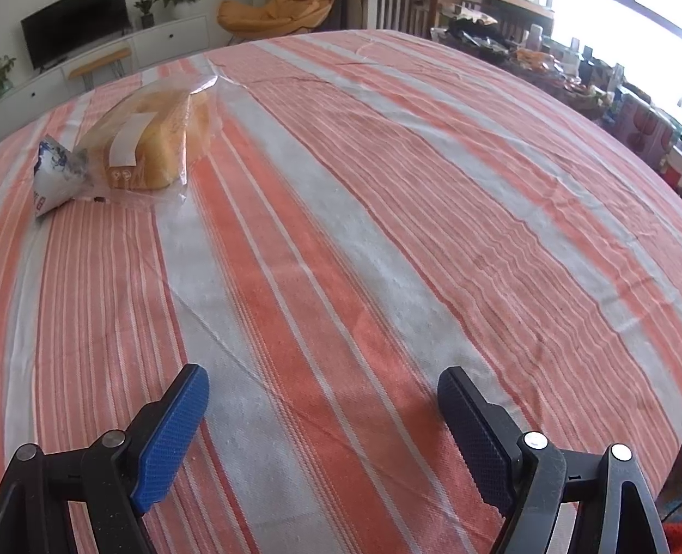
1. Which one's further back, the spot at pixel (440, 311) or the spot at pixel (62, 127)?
the spot at pixel (62, 127)
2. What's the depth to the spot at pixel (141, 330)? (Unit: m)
0.128 metres
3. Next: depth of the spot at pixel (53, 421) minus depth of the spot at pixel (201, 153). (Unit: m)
-0.119 metres
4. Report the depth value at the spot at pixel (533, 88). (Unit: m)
0.385 metres
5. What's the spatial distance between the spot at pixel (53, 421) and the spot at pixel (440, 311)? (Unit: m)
0.180 metres
